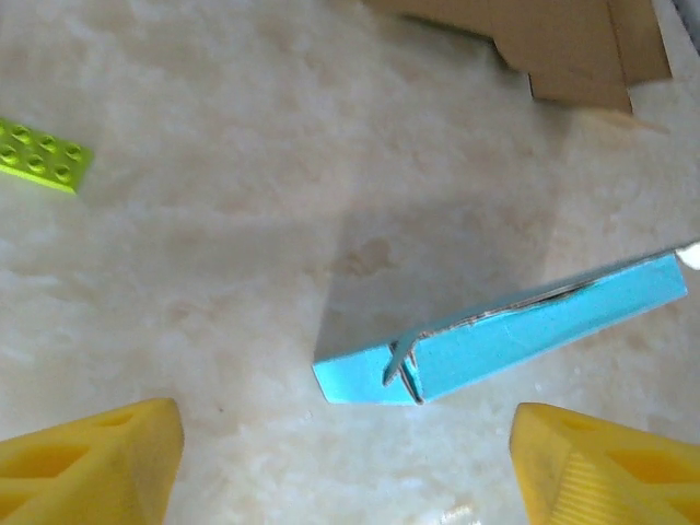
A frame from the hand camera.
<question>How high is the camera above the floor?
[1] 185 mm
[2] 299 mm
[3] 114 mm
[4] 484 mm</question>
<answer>2</answer>
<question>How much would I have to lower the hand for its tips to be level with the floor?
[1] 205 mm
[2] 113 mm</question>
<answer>1</answer>
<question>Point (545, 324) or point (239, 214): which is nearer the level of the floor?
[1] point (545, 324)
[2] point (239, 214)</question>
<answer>2</answer>
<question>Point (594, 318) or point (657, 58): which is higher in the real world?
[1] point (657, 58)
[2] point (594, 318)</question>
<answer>2</answer>
